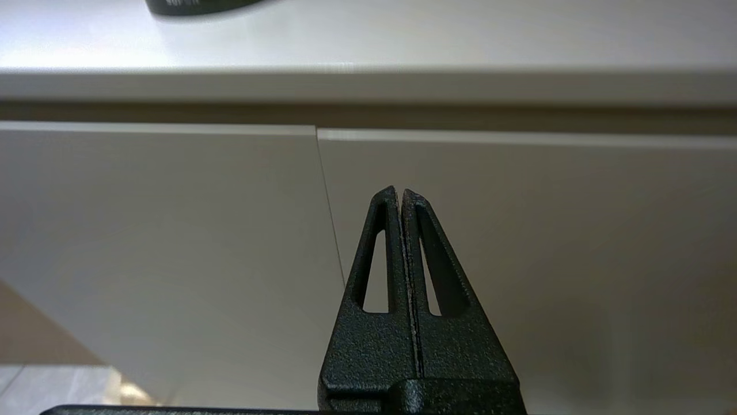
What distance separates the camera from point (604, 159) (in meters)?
0.27

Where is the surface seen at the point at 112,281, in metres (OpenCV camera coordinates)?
(-0.337, 0.090, 0.488)

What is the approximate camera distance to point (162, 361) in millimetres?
656

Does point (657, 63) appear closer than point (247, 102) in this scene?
Yes

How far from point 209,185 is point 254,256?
0.10m

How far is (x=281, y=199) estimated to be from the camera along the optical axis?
34.3 centimetres

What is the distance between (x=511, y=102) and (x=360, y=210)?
0.15m

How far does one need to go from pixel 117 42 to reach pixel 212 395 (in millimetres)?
655

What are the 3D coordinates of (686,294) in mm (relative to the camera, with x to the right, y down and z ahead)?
(297, 77, 347)

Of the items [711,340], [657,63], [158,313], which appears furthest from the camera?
[158,313]

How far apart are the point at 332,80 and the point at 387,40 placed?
0.201ft

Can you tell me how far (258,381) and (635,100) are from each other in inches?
25.97

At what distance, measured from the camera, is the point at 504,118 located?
27.1 cm

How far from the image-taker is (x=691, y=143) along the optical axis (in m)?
0.26

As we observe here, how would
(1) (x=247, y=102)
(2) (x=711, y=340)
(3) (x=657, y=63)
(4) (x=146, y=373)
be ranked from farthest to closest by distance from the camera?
(4) (x=146, y=373) → (2) (x=711, y=340) → (1) (x=247, y=102) → (3) (x=657, y=63)

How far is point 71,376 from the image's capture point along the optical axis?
3.612 ft

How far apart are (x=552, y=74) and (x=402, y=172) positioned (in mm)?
124

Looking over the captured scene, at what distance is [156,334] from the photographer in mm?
580

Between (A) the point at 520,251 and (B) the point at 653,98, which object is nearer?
(B) the point at 653,98

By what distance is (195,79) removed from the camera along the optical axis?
0.939ft

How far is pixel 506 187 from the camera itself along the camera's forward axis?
11.68 inches

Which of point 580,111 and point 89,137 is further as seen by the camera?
point 89,137

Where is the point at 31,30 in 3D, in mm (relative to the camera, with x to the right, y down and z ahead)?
(-338, -183, 373)
